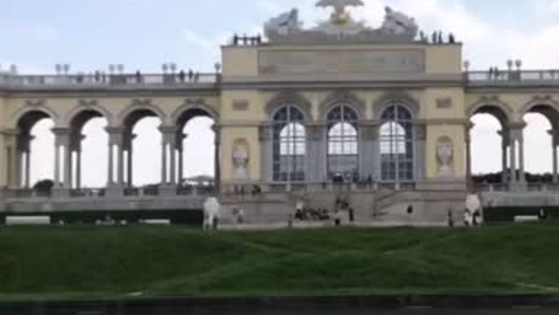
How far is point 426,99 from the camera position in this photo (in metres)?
70.8

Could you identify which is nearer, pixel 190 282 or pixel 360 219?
pixel 190 282

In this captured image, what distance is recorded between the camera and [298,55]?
234 feet

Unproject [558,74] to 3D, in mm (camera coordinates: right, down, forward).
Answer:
(17455, -5190, 71540)

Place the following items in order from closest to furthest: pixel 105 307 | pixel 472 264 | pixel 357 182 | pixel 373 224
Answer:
pixel 105 307 < pixel 472 264 < pixel 373 224 < pixel 357 182

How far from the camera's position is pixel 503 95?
71586 mm

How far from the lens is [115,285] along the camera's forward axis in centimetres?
3988

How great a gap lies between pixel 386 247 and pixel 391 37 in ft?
92.4

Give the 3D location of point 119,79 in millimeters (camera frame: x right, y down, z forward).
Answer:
(-10080, -4956, 73569)

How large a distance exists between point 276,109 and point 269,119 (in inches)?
31.4

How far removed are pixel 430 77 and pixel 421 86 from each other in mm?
755

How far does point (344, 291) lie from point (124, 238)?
12735mm

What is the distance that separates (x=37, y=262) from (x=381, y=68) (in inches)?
1324

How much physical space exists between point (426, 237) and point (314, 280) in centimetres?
1049

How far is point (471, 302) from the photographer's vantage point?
3296cm

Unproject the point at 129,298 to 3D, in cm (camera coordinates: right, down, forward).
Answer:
(-442, 417, 3444)

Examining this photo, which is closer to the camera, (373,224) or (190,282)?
(190,282)

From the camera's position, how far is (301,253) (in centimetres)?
4337

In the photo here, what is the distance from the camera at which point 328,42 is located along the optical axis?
2797 inches

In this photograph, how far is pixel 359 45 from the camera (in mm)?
70935

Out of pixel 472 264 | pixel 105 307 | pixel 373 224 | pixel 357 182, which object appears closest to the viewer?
pixel 105 307

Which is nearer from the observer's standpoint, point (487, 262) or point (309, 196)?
point (487, 262)

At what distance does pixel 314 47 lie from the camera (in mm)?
71138
